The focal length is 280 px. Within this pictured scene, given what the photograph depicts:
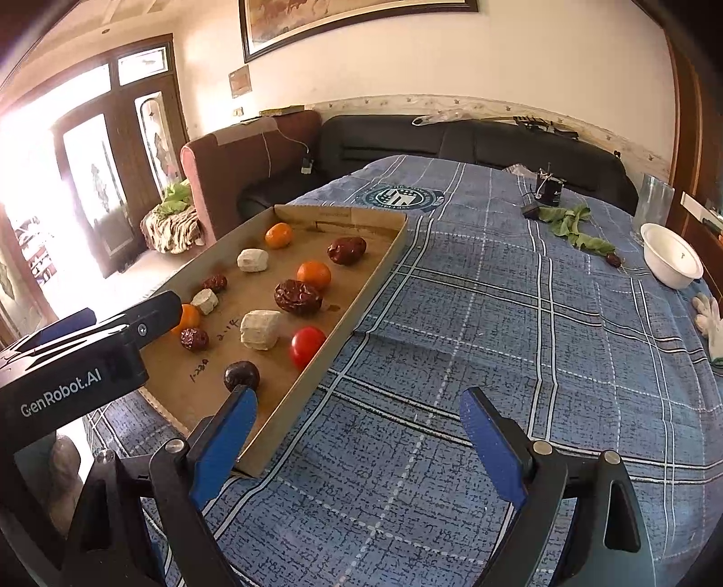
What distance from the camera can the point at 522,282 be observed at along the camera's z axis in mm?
261

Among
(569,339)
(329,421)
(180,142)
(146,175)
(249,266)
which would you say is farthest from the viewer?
(180,142)

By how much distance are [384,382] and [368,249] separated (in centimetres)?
17.6

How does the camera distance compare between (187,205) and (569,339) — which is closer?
(569,339)

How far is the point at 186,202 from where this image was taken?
6.125 feet

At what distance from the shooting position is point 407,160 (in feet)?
2.08

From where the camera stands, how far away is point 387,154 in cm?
134.2

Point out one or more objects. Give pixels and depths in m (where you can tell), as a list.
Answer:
- red tomato (307, 346): 0.185 m
- loose date (613, 259)
- glass (655, 203)
- dark plum (242, 375): 0.176 m
- shallow cardboard tray (362, 289)
- white bowl (671, 259)

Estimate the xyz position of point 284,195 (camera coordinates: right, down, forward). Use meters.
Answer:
(-0.395, -0.634, 1.384)

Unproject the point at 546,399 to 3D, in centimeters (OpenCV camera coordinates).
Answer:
(14.0, 6.5, 16.2)

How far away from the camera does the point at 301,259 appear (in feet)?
1.03

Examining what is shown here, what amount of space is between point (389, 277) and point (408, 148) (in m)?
1.31

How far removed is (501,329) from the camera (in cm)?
21.9

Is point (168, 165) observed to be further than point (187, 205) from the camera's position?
Yes

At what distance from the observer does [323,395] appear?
18.8 cm

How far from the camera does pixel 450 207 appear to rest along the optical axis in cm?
41.8

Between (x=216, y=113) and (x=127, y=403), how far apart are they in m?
3.16

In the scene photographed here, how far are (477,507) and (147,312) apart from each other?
19.8cm
